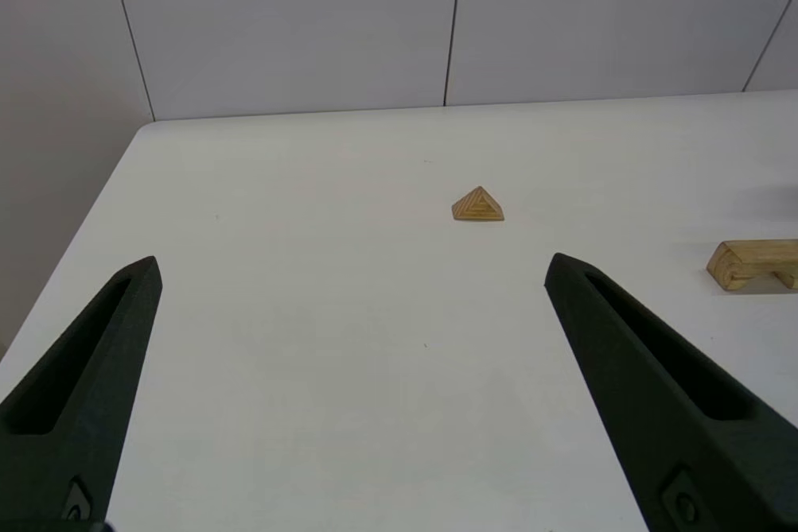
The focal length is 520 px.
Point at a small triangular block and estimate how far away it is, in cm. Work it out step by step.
Pixel: (476, 207)
Endpoints: (454, 203), (497, 203)
Apparent size = 497 - 454 = 43 px
Real size: about 4.0 cm
Depth = focal length * real size / apparent size = 520 * 4.0 / 43 = 48.4 cm
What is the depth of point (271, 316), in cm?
40.8
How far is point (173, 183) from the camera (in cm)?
57.2
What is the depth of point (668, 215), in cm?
48.9
